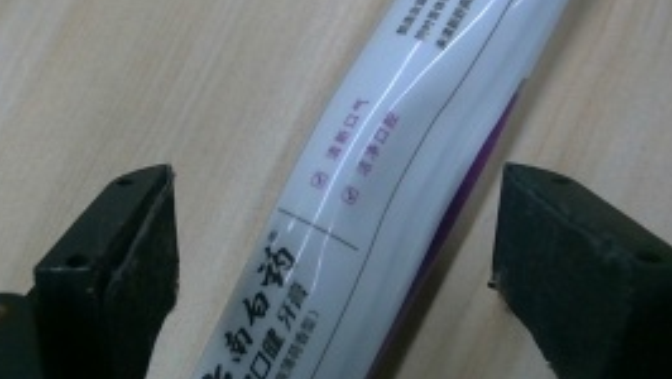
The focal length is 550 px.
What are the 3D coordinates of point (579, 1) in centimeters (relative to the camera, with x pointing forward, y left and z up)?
(13.8, -6.0, 4.7)

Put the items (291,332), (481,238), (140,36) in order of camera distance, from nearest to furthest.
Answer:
(291,332)
(481,238)
(140,36)

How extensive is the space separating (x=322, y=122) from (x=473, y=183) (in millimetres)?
35

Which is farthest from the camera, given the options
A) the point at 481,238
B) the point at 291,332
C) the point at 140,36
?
the point at 140,36

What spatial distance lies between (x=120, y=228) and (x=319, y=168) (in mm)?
44

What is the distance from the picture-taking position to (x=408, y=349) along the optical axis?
0.12m

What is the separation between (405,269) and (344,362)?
0.071 feet

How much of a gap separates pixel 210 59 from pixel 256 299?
0.243 ft

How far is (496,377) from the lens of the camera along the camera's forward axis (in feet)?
0.40

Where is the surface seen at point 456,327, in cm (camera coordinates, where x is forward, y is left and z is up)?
(12.5, -2.6, -3.0)

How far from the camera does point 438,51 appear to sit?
0.11m

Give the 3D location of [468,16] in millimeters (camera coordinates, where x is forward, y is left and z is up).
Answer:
(112, -27, 35)

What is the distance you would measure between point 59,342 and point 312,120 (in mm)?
87

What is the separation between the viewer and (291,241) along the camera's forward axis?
0.342ft

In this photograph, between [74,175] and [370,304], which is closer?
[370,304]

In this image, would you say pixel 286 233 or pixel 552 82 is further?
pixel 552 82

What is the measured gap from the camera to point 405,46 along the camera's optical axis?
0.365 feet

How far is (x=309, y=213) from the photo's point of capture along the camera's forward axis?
0.10 metres

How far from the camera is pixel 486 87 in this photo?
0.11 metres

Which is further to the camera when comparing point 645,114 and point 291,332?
point 645,114

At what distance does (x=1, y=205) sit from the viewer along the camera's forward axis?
145mm

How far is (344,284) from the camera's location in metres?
0.10

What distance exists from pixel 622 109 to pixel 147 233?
110mm
